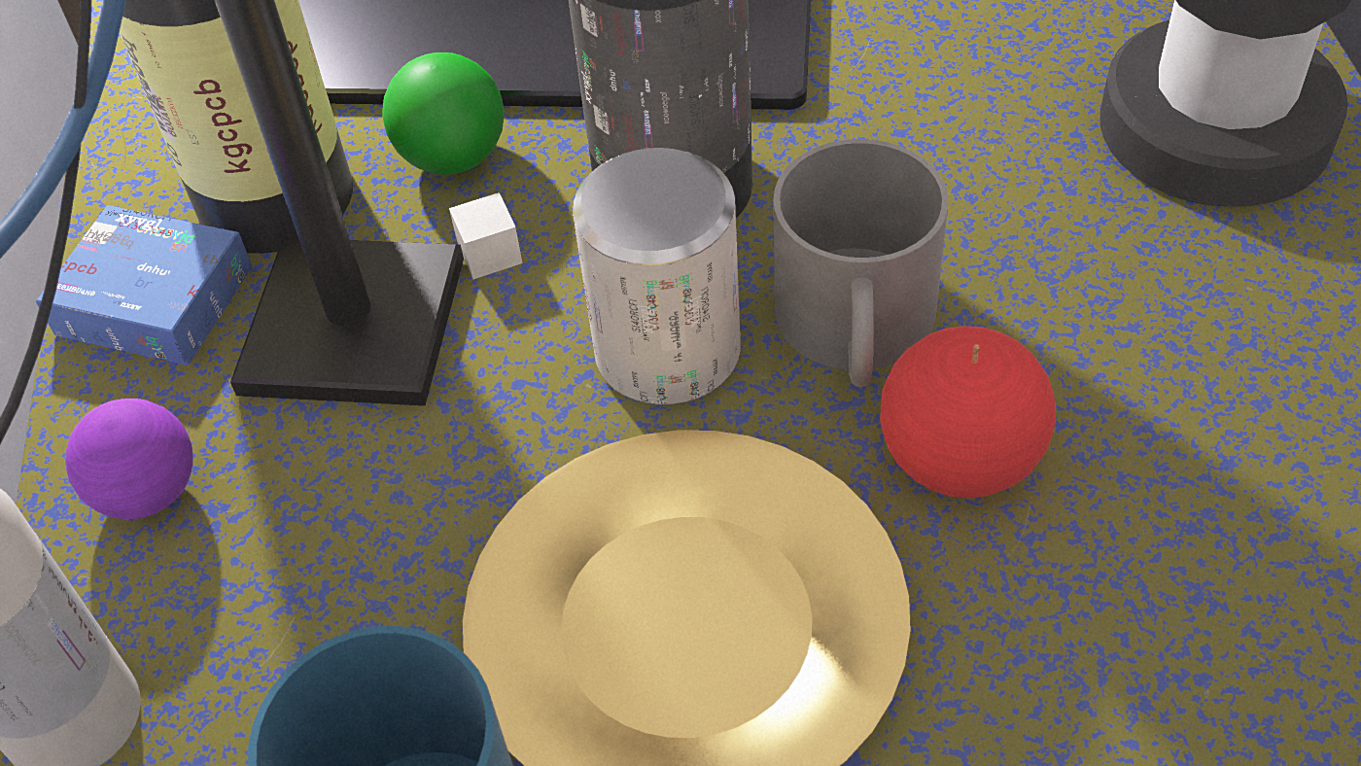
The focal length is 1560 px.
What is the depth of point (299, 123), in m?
0.695
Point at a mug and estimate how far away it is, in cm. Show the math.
Location: (857, 221)
Endpoints: (774, 262), (941, 262)
Apparent size = 941 - 774 = 167 px
Physical size ≈ 8.0 cm
Depth = focal length × physical size / apparent size = 1560 × 8.0 / 167 = 74.7 cm
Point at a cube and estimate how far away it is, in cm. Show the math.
Location: (486, 235)
Endpoints: (475, 201), (498, 271)
Apparent size = √((498 - 475)² + (271 - 201)²) = 74 px
Physical size ≈ 3.9 cm
Depth = focal length × physical size / apparent size = 1560 × 3.9 / 74 = 82.2 cm
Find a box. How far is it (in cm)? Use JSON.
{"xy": [148, 284], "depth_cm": 80.4}
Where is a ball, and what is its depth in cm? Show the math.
Location: (128, 459)
Endpoints: (65, 458), (192, 458)
Apparent size = 192 - 65 = 127 px
Physical size ≈ 5.5 cm
Depth = focal length × physical size / apparent size = 1560 × 5.5 / 127 = 67.6 cm
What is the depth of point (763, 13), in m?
0.939
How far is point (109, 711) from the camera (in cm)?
65.6
